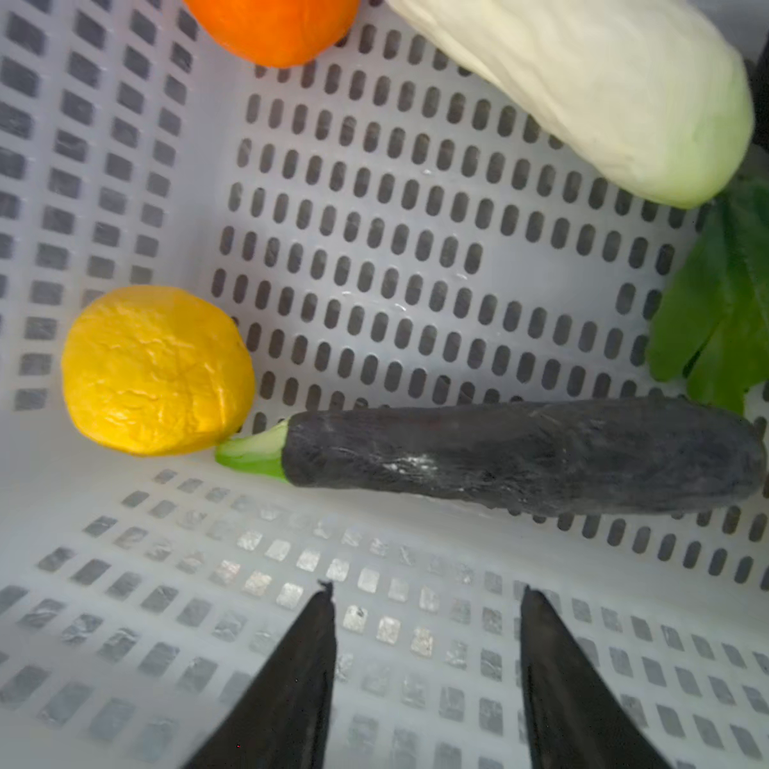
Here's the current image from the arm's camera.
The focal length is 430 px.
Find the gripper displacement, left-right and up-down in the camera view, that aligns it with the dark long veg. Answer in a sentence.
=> Getting the TCP in line with the dark long veg takes 3.1 centimetres to the right and 0.6 centimetres up.
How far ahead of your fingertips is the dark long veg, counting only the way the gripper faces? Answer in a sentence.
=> Measured along the approach axis, the fingertips are short of the dark long veg by 4.3 centimetres.
